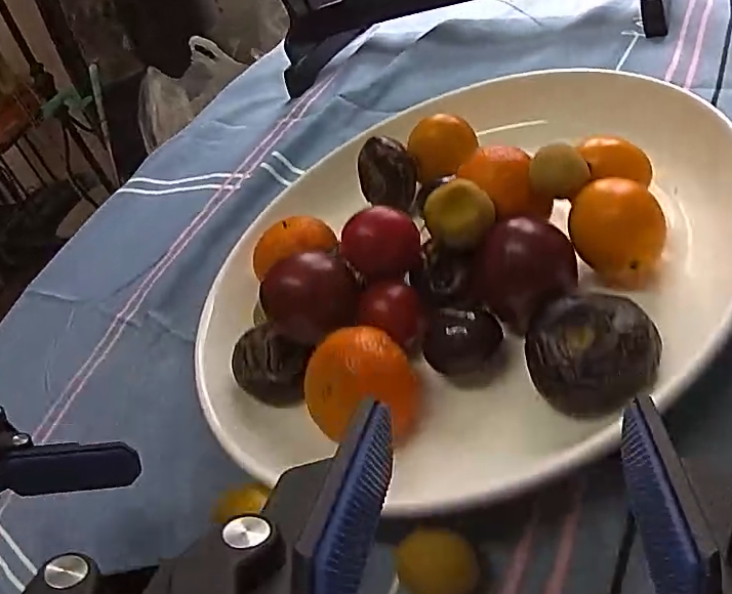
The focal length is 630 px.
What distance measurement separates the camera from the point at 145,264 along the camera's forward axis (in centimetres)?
45.7

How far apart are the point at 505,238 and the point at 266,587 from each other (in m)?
0.175

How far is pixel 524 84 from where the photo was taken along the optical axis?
32.9 cm

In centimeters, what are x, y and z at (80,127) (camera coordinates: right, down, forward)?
(-100.2, -54.4, 195.3)

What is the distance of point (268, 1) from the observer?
1.271m

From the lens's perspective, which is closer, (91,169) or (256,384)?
(256,384)

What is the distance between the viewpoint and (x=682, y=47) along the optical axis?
1.169 feet

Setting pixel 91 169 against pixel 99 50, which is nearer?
pixel 99 50

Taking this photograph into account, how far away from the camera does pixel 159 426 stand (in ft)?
1.027

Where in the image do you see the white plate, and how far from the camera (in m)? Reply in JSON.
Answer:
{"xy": [722, 162], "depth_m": 0.223}

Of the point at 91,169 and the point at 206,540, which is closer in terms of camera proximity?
the point at 206,540

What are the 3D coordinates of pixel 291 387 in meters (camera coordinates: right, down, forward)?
(-0.032, 0.038, 0.266)

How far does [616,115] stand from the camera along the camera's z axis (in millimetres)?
288

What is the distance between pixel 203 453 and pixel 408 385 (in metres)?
0.120

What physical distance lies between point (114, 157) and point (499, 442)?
189.7 centimetres

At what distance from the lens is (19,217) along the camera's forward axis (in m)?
3.097

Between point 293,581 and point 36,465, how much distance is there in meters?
0.180

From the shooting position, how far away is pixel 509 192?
24.8cm
